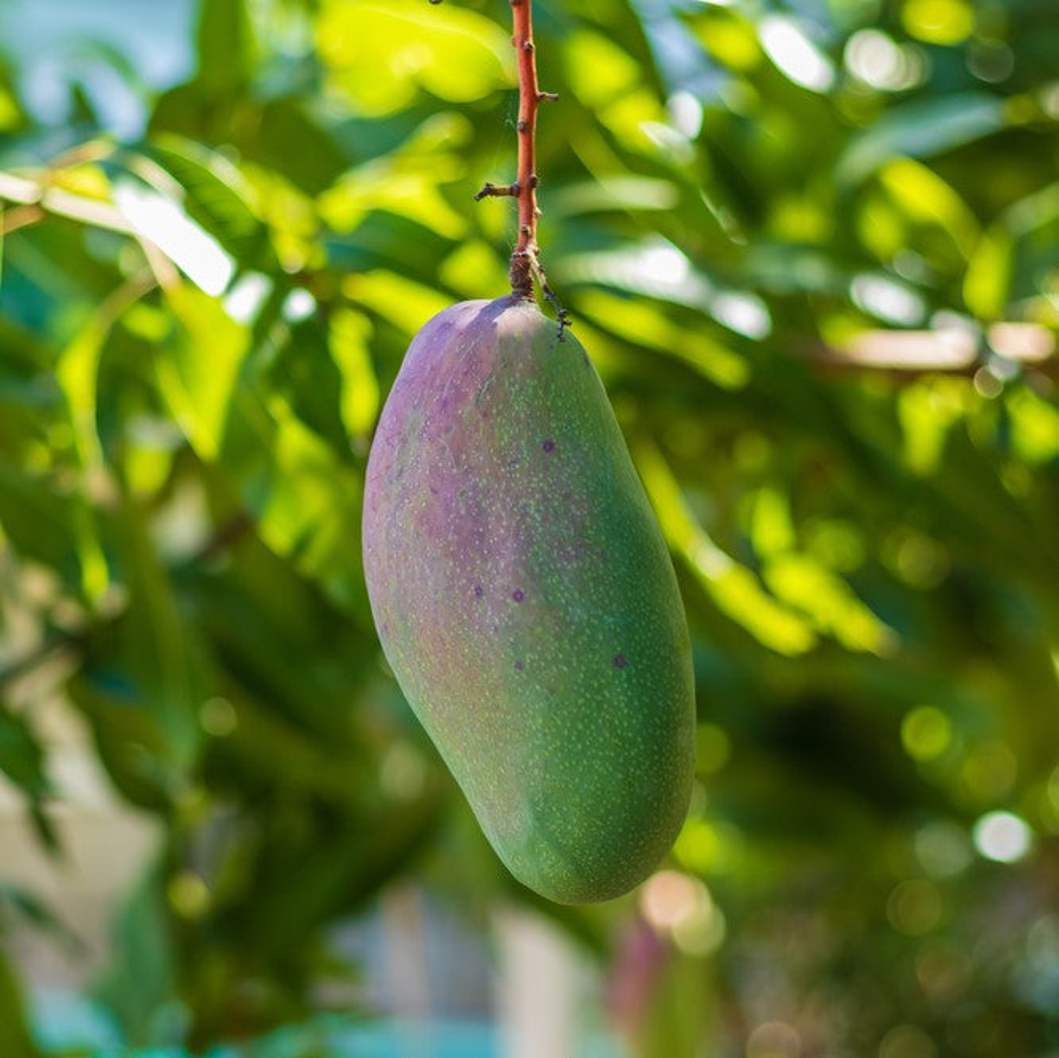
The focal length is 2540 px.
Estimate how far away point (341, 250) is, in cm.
79.0
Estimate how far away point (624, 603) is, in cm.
54.7
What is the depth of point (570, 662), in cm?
54.5
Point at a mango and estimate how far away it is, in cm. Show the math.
Location: (531, 602)
Edges: (455, 306), (608, 898)
Size in pixels = sqrt((608 - 455)**2 + (898 - 306)**2) = 611 px
True size ~ 13.2 cm
Depth = focal length * true size / size in pixels = 2540 * 13.2 / 611 = 54.9 cm
